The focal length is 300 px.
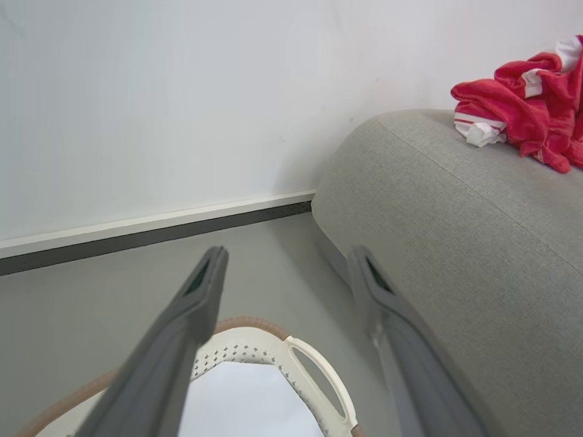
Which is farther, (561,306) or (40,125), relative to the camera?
(40,125)

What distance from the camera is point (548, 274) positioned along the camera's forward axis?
326 millimetres

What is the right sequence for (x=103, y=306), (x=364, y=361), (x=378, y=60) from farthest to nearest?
1. (x=378, y=60)
2. (x=364, y=361)
3. (x=103, y=306)

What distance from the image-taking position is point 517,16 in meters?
0.734

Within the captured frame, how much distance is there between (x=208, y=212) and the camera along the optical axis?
609mm

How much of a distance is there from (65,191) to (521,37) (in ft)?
3.674

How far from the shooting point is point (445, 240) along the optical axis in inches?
15.67

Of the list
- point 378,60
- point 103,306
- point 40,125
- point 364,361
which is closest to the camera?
point 40,125

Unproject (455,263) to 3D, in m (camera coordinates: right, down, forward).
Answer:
(0.213, 0.059, 0.388)

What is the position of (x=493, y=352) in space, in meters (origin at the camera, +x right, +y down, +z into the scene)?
(0.251, 0.167, 0.362)

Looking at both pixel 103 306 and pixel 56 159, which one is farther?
pixel 103 306

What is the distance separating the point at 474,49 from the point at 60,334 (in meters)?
1.038

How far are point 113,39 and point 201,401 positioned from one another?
17.90 inches

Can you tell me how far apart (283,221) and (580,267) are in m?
0.549

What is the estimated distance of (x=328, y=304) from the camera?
599 mm

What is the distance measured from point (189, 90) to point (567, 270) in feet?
1.736

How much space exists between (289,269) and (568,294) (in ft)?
1.458

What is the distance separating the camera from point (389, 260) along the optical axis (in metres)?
0.468

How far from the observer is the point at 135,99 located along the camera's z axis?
1.334 feet

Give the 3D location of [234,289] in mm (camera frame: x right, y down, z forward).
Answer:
(-111, 137, 562)

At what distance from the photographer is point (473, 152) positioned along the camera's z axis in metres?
0.434

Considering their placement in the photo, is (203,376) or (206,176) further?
(206,176)

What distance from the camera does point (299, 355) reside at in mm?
426
